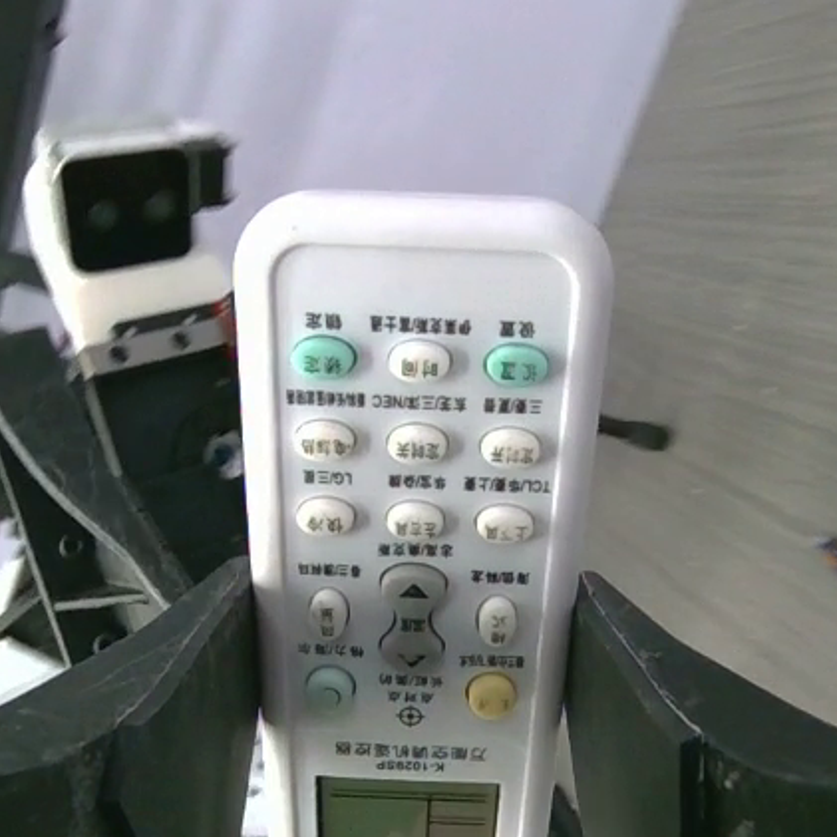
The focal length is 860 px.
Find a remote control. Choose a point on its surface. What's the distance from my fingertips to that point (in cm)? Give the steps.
Where the fingertips would meet: at (416, 577), depth ≈ 14.9 cm
Remote control: at (420, 299), depth ≈ 10.9 cm
Ahead = object depth − fingertip depth = 10.9 − 14.9 = -4.0 cm
Right of the fingertips ≈ 0.1 cm
Down from the fingertips ≈ -4.0 cm
Straight-line distance = √(ahead² + right² + down²) = √((-4.0)² + 0.1² + (-4.0)²) = 5.7 cm
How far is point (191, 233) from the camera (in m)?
0.286
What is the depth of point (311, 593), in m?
0.125
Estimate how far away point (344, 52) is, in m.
0.703
